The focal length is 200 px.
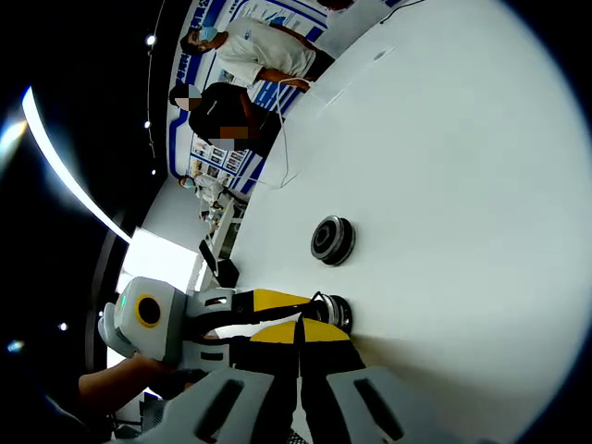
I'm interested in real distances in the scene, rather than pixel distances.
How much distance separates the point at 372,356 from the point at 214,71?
271.2 cm

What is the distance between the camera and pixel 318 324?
101 millimetres

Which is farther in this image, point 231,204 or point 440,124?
point 231,204

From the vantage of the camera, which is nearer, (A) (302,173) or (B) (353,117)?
(B) (353,117)

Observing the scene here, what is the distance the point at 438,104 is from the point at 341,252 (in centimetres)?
16.6

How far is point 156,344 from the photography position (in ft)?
0.350

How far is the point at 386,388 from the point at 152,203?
473.7 cm

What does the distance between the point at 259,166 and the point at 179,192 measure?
6.635 feet

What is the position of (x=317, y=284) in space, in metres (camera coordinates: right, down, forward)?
(0.017, 0.053, 0.182)

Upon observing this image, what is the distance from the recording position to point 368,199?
16.8 cm

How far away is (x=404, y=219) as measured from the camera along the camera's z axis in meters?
0.124

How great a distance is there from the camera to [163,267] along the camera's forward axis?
3.136m

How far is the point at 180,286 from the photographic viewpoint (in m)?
3.207

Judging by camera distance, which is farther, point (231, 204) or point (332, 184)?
point (231, 204)

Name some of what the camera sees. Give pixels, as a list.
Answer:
- light strip (56, 159)
- rubber ring (339, 314)

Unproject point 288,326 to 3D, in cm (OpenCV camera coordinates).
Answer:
(-0.6, 5.2, 9.6)

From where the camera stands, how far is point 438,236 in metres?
0.095

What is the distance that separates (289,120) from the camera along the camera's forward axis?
0.921 m
